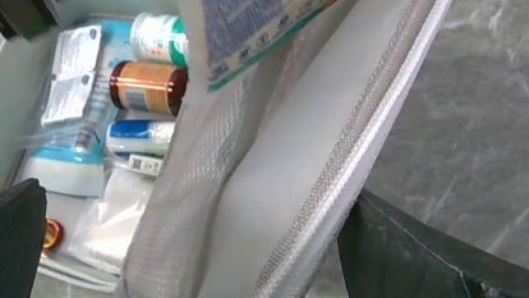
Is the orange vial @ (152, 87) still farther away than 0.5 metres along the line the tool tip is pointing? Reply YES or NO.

NO

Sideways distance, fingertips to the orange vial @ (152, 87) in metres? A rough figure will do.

Roughly 0.04 metres to the left for the orange vial @ (152, 87).

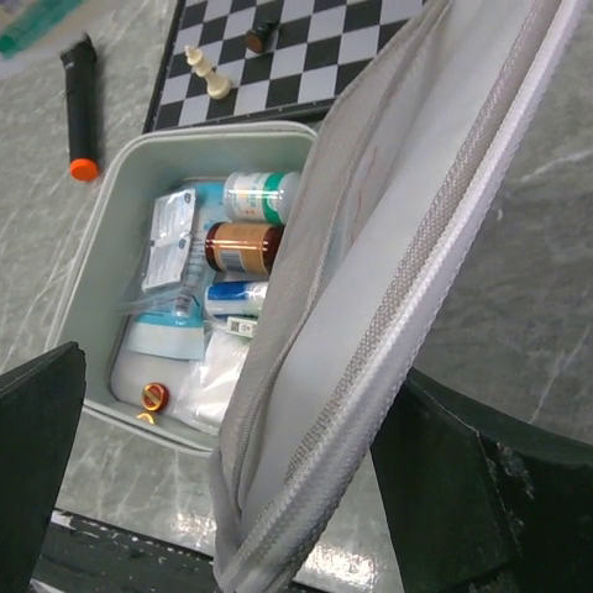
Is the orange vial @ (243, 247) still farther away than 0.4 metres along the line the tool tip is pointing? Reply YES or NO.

NO

